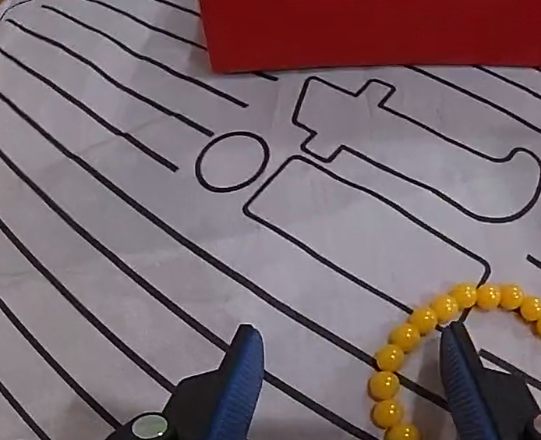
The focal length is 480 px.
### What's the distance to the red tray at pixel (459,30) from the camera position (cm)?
Somewhere near 16.5cm.

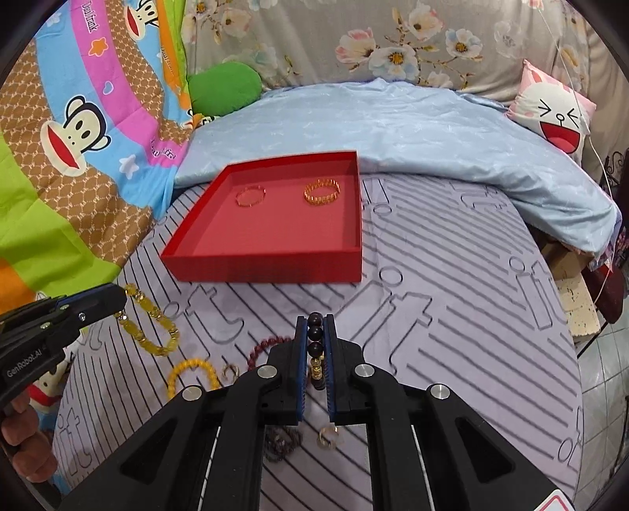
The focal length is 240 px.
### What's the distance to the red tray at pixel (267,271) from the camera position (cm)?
Somewhere near 25.0cm.

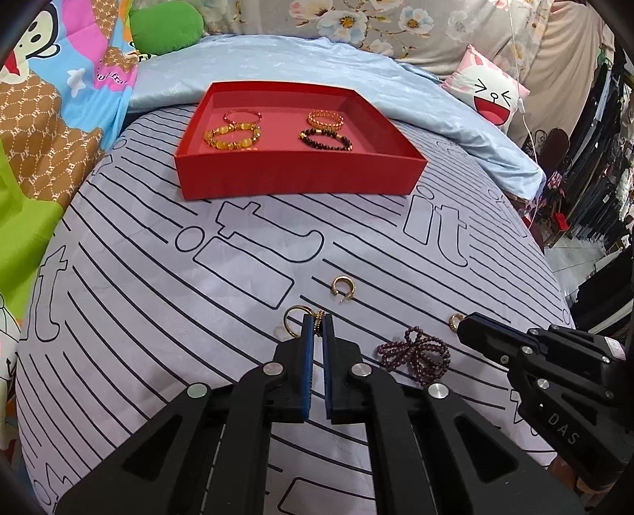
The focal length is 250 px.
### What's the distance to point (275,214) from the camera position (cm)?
Somewhere near 21.0cm.

